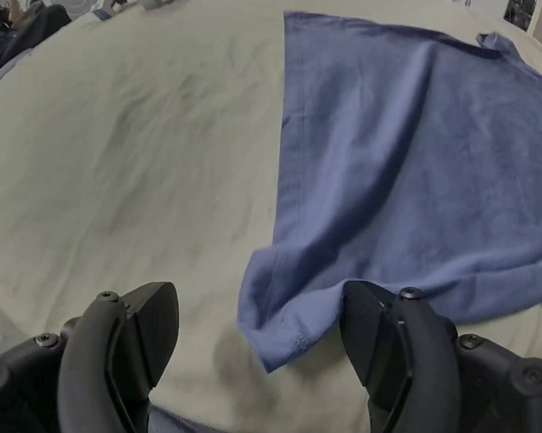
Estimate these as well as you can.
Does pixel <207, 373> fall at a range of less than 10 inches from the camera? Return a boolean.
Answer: True
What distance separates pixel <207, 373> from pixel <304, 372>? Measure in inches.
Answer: Roughly 2 inches.
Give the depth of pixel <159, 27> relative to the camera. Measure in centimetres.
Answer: Roughly 35 centimetres.
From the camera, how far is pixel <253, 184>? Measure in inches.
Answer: Roughly 7 inches.
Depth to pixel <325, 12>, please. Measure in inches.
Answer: Roughly 14 inches.
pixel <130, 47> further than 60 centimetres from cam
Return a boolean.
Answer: False
